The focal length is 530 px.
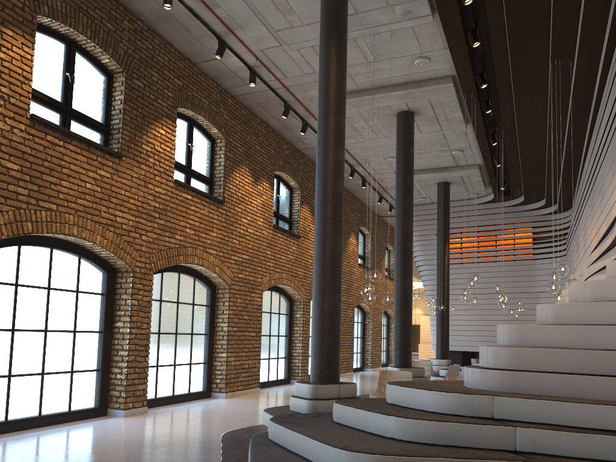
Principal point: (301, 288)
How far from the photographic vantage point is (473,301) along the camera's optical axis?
386 inches

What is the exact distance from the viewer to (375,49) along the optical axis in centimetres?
897

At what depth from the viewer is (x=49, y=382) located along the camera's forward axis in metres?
7.12

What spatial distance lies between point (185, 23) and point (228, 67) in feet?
4.72

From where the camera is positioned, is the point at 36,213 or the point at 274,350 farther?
the point at 274,350

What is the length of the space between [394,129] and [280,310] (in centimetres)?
521

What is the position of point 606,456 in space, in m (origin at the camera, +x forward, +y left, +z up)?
(3.37, -1.94, -1.07)

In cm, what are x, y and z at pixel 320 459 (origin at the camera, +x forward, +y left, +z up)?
(375, -14, -121)

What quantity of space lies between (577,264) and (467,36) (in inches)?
248

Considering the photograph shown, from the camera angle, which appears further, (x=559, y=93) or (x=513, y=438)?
(x=559, y=93)

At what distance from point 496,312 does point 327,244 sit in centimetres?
1277

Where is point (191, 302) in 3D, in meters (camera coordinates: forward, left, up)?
(10.12, 2.10, -0.28)

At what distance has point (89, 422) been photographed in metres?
7.37

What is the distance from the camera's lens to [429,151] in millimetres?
13762

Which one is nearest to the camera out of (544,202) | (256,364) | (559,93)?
(559,93)

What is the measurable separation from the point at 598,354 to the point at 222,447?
4026 mm

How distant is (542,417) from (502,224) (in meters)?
15.5

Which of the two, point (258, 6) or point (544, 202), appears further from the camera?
point (544, 202)

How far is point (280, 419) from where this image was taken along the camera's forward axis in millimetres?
4706

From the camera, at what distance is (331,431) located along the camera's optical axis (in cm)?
419

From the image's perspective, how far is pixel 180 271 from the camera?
9.73 metres

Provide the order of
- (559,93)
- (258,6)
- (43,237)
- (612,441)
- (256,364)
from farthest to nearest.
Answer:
(256,364) > (559,93) > (258,6) > (43,237) > (612,441)

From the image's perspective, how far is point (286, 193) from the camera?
13.9m
